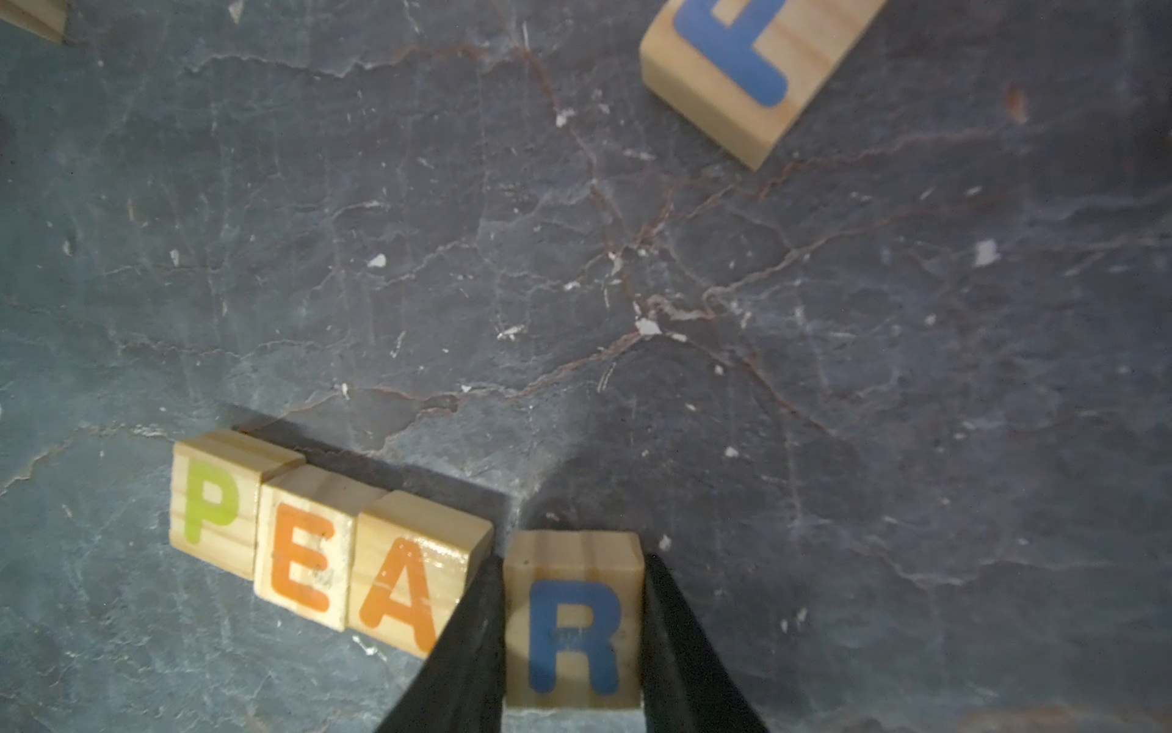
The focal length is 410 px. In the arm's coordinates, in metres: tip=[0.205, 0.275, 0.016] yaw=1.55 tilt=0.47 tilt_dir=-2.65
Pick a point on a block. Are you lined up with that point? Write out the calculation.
Block: pixel (406, 584)
Where the gripper would land: (579, 589)
Error right in the picture ~ -0.041 m
Error up in the picture ~ -0.001 m
Picture right, in the arm's axes = (cos(yaw), sin(yaw)) = (cos(1.55), sin(1.55)) = (0.021, 1.000)
Picture up, in the arm's axes = (-sin(yaw), cos(yaw)) = (-1.000, 0.021)
Move = error right * picture right + error up * picture up = -0.041 * (0.021, 1.000) + (-0.001) * (-1.000, 0.021) = (0.000, -0.041) m
Goal = tip + move = (0.205, 0.275) + (0.000, -0.041) = (0.205, 0.234) m
Length of the move = sqrt(0.000**2 + (-0.041)**2) = 0.041 m
Lined up (within 0.02 m)? 0.041 >= 0.02, so no
